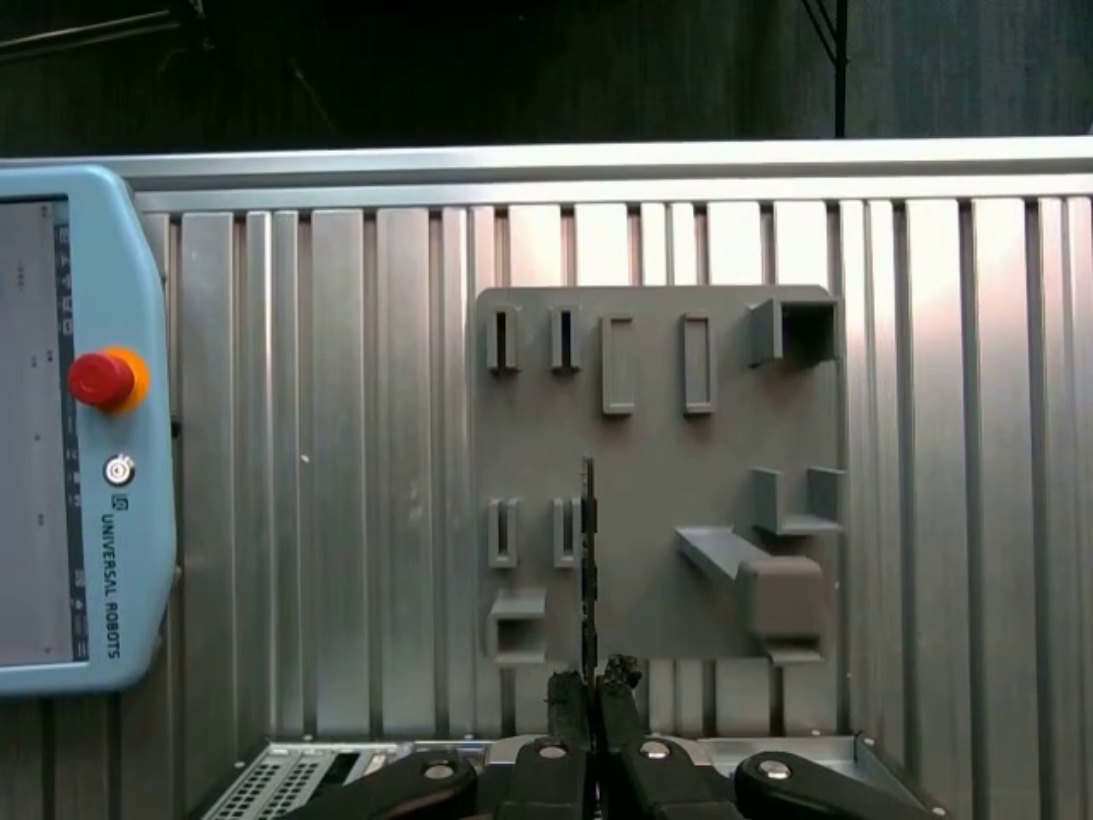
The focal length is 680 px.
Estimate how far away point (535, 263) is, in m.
0.402
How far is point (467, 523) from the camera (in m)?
0.399
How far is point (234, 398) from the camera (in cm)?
40.3
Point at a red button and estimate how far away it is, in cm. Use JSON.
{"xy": [99, 376], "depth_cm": 35.1}
